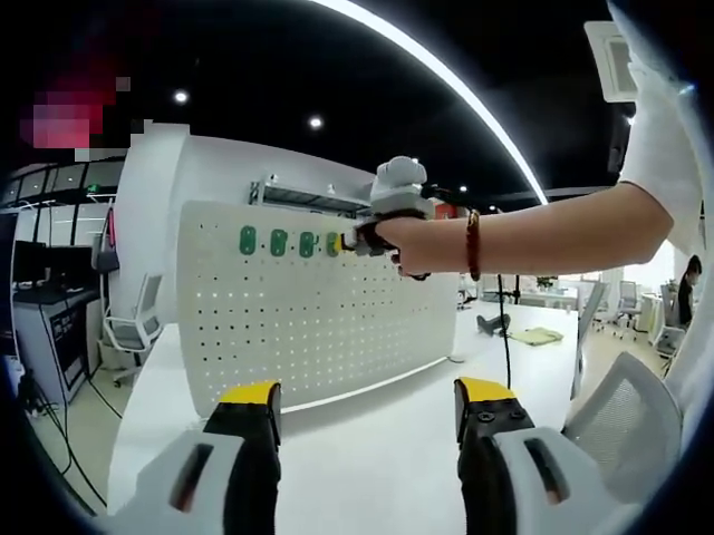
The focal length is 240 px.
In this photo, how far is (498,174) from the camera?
3.867 meters

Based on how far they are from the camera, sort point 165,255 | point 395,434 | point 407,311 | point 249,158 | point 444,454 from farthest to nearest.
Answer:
point 249,158 > point 165,255 > point 407,311 > point 395,434 > point 444,454

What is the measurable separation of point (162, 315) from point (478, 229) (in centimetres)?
286.2

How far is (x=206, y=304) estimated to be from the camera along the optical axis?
29.9 cm

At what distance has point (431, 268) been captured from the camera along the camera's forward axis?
0.239m

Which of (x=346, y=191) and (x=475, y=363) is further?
(x=346, y=191)

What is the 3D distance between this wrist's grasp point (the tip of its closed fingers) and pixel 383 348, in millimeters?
413

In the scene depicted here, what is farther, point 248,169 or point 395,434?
point 248,169

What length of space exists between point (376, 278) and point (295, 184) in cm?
276.3

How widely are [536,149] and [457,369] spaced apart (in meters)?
3.993

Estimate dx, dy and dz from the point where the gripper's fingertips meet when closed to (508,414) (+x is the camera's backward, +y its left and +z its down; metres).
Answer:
(0.059, -0.058, 0.004)

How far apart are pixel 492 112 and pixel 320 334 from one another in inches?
99.07

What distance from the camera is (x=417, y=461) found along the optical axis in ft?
0.839

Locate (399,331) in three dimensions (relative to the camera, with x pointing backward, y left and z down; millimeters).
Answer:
(-546, -88, 141)

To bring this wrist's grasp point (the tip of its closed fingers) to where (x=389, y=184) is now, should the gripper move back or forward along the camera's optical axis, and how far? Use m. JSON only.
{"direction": "forward", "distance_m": 0.160}

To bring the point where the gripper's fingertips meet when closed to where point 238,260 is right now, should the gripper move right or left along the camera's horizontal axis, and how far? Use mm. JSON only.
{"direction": "left", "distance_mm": 190}

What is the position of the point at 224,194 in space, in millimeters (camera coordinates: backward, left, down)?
(-2286, 1602, -903)

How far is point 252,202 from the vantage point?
2452 millimetres

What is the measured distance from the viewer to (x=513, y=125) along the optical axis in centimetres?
228.4

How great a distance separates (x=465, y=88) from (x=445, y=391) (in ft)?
7.038

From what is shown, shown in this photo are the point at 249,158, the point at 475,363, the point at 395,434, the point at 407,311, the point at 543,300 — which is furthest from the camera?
the point at 543,300

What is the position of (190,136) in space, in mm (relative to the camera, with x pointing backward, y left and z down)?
(-1892, 2069, -1627)

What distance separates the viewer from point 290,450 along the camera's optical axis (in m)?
0.270

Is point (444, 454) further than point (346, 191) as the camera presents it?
No

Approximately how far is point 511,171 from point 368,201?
2.992 m

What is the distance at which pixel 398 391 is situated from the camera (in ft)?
1.599

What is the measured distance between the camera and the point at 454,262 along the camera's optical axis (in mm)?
210
